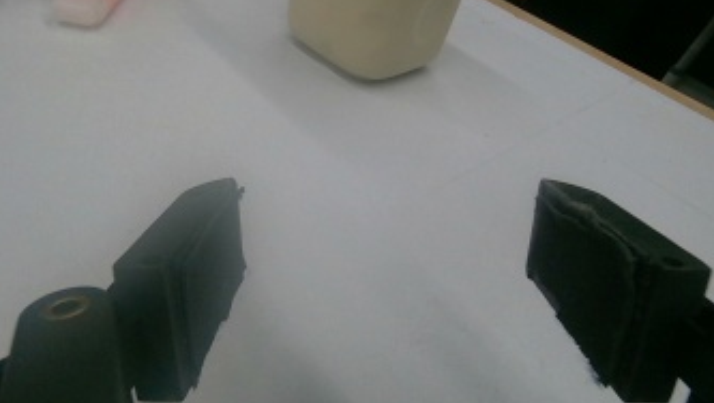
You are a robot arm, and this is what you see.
Of the two, pixel (588, 99) and pixel (657, 52), which one is farther back? Answer in a sentence.
Answer: Pixel (657, 52) is further away.
How much distance separates the camera from pixel (573, 391), in centimetres? Answer in a sentence.
Answer: The depth is 15.2 centimeters.
ok so pixel (127, 50) and pixel (425, 236), which one is further away from the camera in this shot
Answer in a sentence.
Answer: It would be pixel (127, 50).
Estimate how far pixel (657, 52) lies from pixel (425, 236) in the physical scene. Give it in centimetres. Tell me briefly.
Answer: 158.9 centimeters
